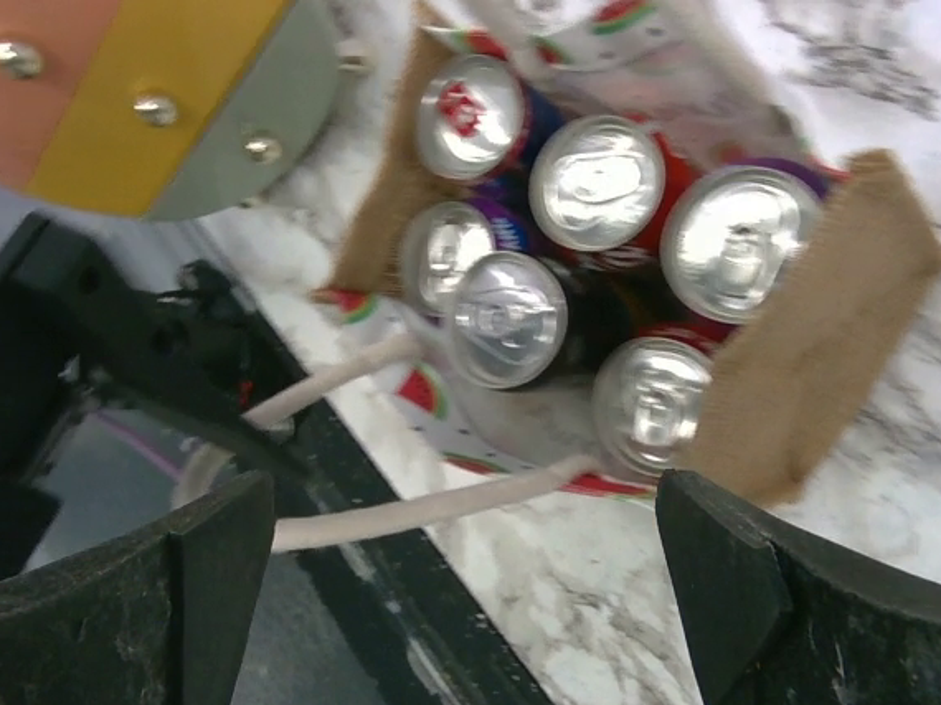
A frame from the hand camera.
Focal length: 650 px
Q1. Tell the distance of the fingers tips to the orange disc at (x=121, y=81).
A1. Around 14.7 inches to the orange disc at (x=121, y=81).

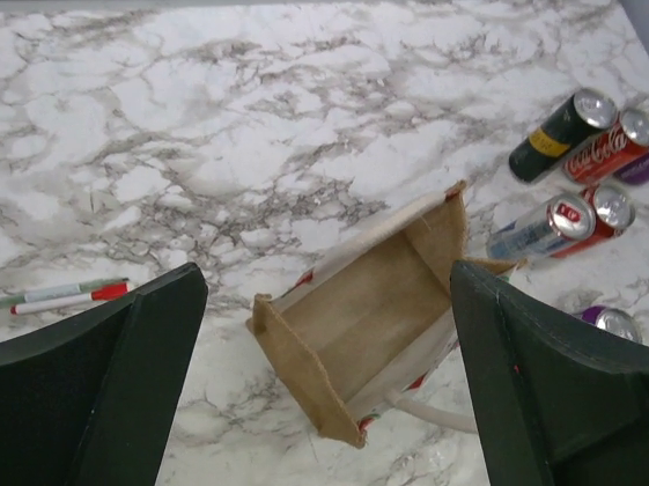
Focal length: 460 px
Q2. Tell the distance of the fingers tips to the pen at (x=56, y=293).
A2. Around 16.4 inches to the pen at (x=56, y=293).

